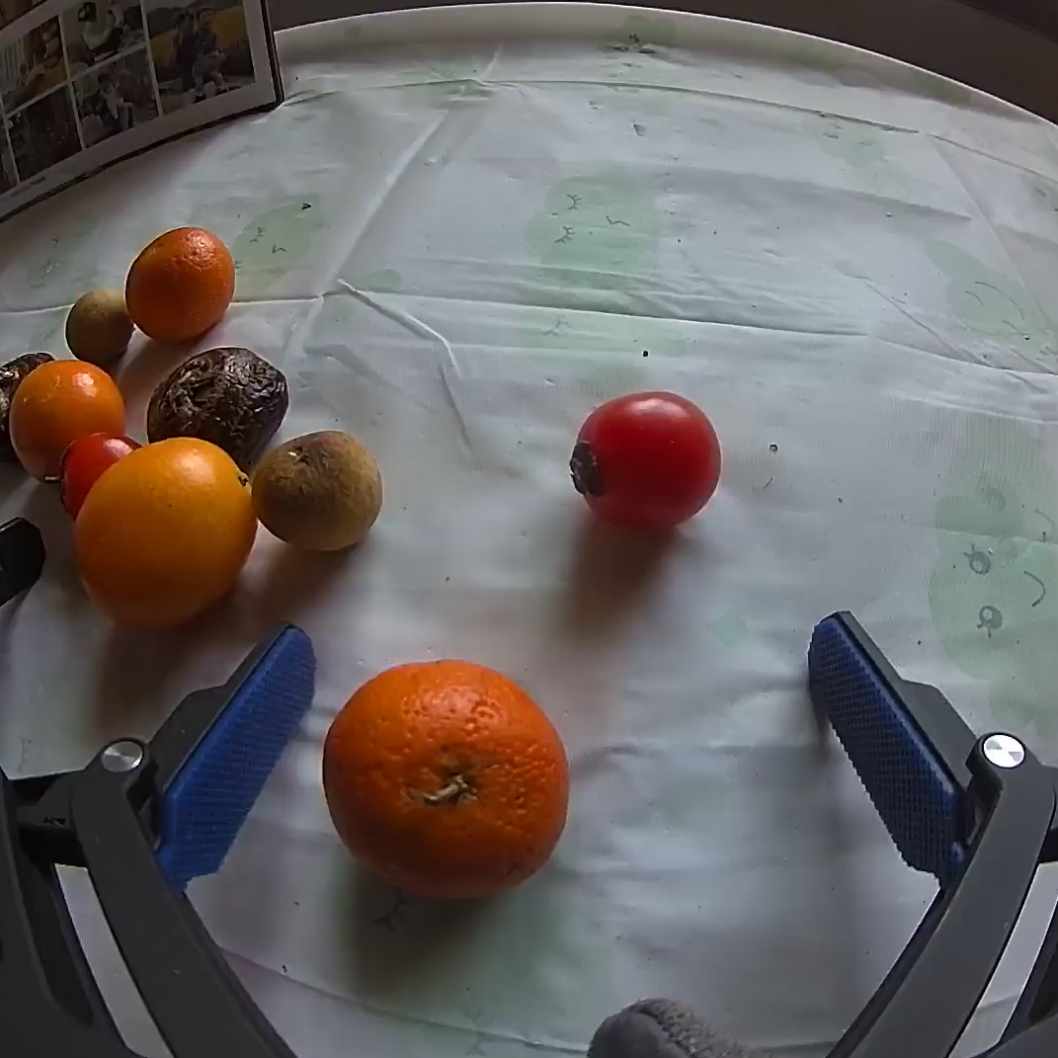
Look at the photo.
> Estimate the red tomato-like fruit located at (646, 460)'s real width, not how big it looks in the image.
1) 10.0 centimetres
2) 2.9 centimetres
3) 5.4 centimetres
2) 2.9 centimetres
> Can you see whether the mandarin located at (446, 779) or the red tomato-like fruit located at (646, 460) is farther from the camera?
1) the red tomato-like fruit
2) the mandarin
1) the red tomato-like fruit
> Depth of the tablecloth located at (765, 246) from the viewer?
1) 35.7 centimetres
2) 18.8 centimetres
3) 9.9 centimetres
2) 18.8 centimetres
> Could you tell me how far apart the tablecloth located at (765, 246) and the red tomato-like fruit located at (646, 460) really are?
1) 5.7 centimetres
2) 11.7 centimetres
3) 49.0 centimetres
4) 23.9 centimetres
2) 11.7 centimetres
